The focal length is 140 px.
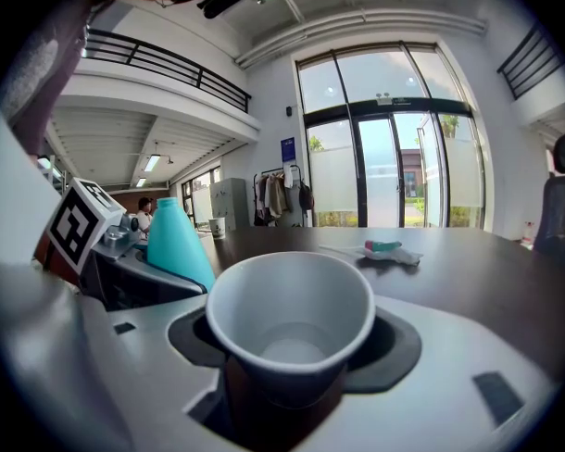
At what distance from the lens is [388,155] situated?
73.84 inches

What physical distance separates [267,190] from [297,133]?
1.253m

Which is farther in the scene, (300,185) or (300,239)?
(300,185)

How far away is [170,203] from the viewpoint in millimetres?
147

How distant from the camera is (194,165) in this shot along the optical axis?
13.909 ft

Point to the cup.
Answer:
[290, 310]

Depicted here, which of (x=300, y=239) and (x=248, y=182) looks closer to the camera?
(x=300, y=239)

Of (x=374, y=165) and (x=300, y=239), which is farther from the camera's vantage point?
(x=374, y=165)

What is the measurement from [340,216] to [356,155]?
1167mm

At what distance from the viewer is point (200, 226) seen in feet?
17.496

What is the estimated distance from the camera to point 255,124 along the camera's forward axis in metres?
2.604

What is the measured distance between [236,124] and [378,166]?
2748mm

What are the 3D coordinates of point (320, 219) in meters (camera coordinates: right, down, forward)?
(0.783, -0.142, 2.774)

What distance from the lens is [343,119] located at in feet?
6.884

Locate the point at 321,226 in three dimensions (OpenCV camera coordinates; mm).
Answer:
(808, 10, 2795)

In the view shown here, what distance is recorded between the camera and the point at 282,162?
261.3 centimetres

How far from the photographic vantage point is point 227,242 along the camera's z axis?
49.9 centimetres

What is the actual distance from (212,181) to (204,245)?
4704 millimetres
